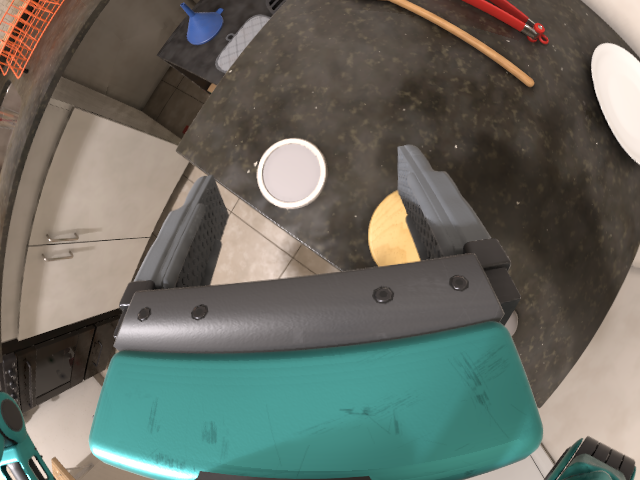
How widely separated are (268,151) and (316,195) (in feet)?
0.250

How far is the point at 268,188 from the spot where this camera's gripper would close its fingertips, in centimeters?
18.4

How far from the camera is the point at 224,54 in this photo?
0.610m

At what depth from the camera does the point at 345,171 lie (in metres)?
0.313

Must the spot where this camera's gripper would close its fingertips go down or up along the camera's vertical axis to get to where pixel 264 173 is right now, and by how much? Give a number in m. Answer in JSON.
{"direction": "up", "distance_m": 0.045}

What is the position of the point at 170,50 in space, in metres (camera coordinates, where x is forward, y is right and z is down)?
(0.649, -0.431, -0.546)

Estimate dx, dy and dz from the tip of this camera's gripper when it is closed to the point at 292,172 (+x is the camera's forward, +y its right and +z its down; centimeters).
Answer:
(16.9, -2.4, -4.4)

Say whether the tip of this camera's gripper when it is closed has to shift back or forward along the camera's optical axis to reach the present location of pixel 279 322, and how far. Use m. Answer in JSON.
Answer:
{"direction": "back", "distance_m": 0.089}

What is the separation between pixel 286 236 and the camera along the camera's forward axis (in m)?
1.258

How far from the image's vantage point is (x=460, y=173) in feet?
0.958

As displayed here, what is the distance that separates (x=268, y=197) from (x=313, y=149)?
0.073 metres

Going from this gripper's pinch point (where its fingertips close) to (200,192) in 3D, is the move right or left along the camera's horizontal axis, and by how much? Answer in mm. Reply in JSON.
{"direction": "left", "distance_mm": 50}

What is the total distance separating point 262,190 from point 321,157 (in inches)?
2.98

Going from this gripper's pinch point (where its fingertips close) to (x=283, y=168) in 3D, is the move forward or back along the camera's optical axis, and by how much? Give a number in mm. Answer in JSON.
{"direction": "forward", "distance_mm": 171}

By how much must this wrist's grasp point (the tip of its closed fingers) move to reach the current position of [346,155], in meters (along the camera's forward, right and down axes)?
(0.161, 0.036, -0.062)

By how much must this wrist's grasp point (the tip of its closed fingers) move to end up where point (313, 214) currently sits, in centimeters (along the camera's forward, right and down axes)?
(17.1, 0.0, 0.3)

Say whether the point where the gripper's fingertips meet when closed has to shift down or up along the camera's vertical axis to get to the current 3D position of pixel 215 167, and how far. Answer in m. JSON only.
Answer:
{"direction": "up", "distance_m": 0.058}

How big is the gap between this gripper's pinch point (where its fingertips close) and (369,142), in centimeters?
18.4

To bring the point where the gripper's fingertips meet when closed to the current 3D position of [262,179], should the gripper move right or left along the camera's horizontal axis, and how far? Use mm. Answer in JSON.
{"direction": "left", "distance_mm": 58}

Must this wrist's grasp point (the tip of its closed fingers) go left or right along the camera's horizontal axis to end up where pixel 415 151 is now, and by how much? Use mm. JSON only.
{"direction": "right", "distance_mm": 52}
